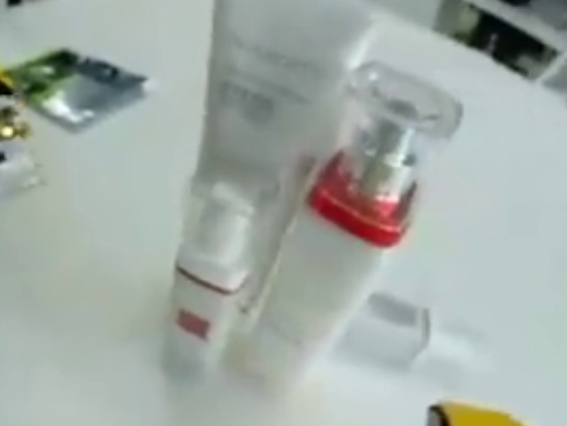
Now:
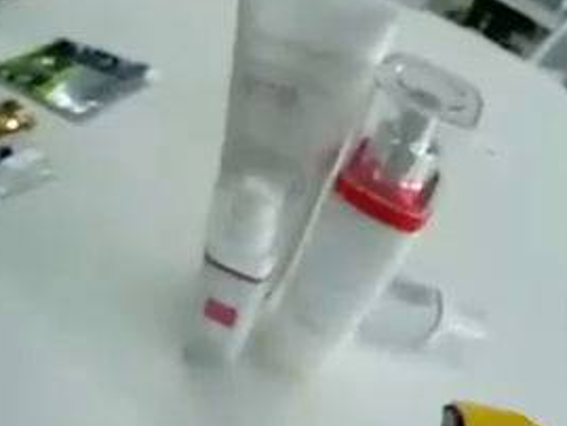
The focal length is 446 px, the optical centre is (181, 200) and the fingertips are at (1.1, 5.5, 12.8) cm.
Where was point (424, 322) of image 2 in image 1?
[411, 342]
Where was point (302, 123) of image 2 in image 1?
[277, 132]
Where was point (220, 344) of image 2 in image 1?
[197, 357]
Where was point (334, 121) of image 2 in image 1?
[309, 131]
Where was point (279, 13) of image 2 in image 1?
[252, 21]
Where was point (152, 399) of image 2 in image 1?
[134, 411]
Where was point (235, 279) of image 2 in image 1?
[205, 290]
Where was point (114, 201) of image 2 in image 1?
[104, 210]
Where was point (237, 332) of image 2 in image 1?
[212, 345]
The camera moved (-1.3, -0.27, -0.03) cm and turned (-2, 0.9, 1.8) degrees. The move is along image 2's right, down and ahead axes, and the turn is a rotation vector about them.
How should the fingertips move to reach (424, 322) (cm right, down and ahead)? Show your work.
Match in image 1: (411, 342)
Lens distortion: too large to triangulate
Estimated depth ≈ 23.0 cm
Right of the camera ≈ 14.4 cm
Down from the camera ≈ 7.3 cm
Offset = (right, down, depth) - fingertips = (14.4, 7.3, 23.0) - (1.1, 5.5, 12.8) = (13.3, 1.8, 10.2) cm
If I closed now, would that point be between the fingertips? no
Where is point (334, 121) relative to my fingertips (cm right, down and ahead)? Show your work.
Match in image 1: (309, 131)
Lens distortion: too large to triangulate
Estimated depth ≈ 15.3 cm
Right of the camera ≈ 5.5 cm
Down from the camera ≈ -2.9 cm
Offset = (right, down, depth) - fingertips = (5.5, -2.9, 15.3) - (1.1, 5.5, 12.8) = (4.4, -8.4, 2.5) cm
If I closed now, would that point be between the fingertips? no
